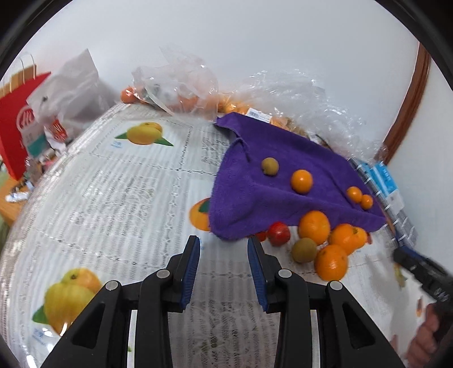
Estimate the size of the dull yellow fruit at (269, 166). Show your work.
True size ≈ 2.6 cm
Edges: (261, 166), (279, 166)
Size in the image = 279 - 261 = 18 px
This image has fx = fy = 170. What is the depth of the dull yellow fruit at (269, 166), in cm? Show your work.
Depth = focal length × true size / size in the image = 170 × 2.6 / 18 = 24.6 cm
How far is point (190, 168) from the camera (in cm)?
21.2
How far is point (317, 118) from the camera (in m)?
0.418
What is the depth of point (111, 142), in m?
0.200
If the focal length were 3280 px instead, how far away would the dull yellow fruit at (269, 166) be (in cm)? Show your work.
Depth = focal length × true size / size in the image = 3280 × 2.6 / 18 = 473.8 cm
